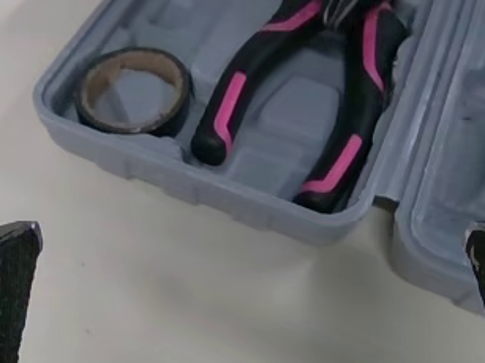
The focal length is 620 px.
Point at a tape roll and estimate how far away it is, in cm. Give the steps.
Pixel: (106, 70)
Edge pixels: (78, 88), (190, 93)
Apparent size = √((190 - 78)² + (93 - 88)²) = 112 px
Physical size ≈ 4.2 cm
Distance from the camera = focal length × physical size / apparent size = 620 × 4.2 / 112 = 23.2 cm
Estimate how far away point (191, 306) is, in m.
0.197
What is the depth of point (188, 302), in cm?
19.8
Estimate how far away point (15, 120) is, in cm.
24.2
